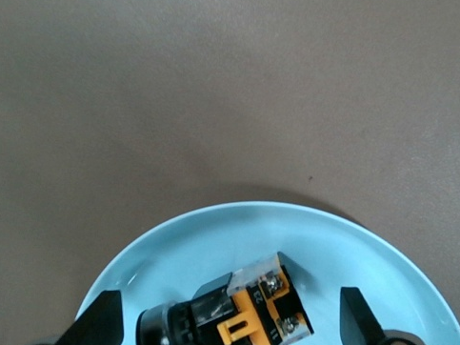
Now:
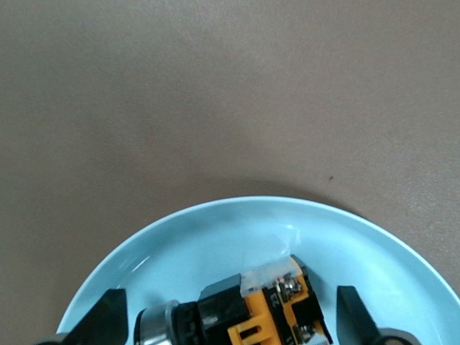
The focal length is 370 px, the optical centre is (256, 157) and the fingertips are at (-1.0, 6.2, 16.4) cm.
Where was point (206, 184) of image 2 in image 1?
[202, 189]
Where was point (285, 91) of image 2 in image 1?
[278, 89]
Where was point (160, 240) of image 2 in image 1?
[159, 245]
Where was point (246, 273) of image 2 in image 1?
[237, 272]
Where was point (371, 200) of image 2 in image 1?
[349, 196]
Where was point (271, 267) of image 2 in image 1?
[259, 265]
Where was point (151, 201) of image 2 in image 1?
[152, 206]
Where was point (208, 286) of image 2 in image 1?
[203, 285]
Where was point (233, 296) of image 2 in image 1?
[220, 295]
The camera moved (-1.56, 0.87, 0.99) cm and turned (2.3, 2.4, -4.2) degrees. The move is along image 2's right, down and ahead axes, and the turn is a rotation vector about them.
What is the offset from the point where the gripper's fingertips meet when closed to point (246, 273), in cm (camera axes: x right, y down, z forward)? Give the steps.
In image 1: (237, 272)
Lens distortion: small
Corrected for the turn = (237, 272) rotated by (-2.3, -2.4, 4.2) degrees = (212, 287)
Shift in x = 212 - 246 = -34 px
Pixels from centre = 212 - 256 = -44 px
Depth = (focal length * move right - pixels from centre * move ahead) / shift = (370 * (-1.56) - (-44) * 0.99) / (-34) = (-577.2 - (-43.56)) / (-34) = -533.64 / (-34) = 15.7 cm
Right of the camera = (x - centre x) * depth / focal length = (246 - 256) * 15.7 / 370 = -0.4 cm
Down from the camera = (y - centre y) * depth / focal length = (273 - 157) * 15.7 / 370 = 4.9 cm
From the fingertips = (right, down, depth) - fingertips = (-0.4, 4.9, 15.7) - (-1.0, 6.2, 16.4) = (0.6, -1.3, -0.7) cm
Is that point where the fingertips would close? maybe
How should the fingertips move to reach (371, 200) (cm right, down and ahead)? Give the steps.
In image 1: (349, 196)
Lens distortion: small
Corrected for the turn = (349, 196) rotated by (-2.3, -2.4, 4.2) degrees = (330, 217)
Shift in x = 330 - 371 = -41 px
Pixels from centre = 330 - 256 = 74 px
Depth = (focal length * move right - pixels from centre * move ahead) / shift = (370 * (-1.56) - 74 * 0.99) / (-41) = (-577.2 - 73.26) / (-41) = -650.46 / (-41) = 15.9 cm
Right of the camera = (x - centre x) * depth / focal length = (371 - 256) * 15.9 / 370 = 4.9 cm
Down from the camera = (y - centre y) * depth / focal length = (200 - 157) * 15.9 / 370 = 1.8 cm
From the fingertips = (right, down, depth) - fingertips = (4.9, 1.8, 15.9) - (-1.0, 6.2, 16.4) = (5.9, -4.4, -0.5) cm
Is that point where the fingertips would close? no
